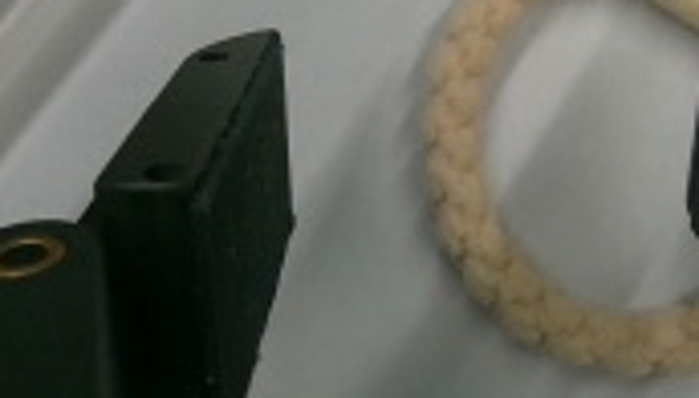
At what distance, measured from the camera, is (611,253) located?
11.8 centimetres

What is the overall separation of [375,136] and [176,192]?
0.191ft

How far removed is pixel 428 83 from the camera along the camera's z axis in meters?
0.118

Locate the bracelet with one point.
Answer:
(465, 184)

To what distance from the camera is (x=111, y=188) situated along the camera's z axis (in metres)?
0.068

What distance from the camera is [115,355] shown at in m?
0.064

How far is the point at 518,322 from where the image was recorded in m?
0.112

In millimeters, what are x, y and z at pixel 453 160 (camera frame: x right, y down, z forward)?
(14, -5, 114)

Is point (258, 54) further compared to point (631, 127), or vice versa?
point (631, 127)

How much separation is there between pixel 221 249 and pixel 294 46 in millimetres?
58

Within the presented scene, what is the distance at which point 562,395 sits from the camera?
116mm

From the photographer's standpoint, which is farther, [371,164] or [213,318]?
[371,164]

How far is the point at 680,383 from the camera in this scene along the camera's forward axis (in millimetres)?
115

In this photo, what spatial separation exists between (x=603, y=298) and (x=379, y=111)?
4.0cm

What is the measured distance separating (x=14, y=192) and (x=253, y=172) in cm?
5.6

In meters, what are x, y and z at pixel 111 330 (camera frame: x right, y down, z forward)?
(-0.016, 0.009, 0.064)

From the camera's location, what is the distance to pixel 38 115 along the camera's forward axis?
12.6 centimetres
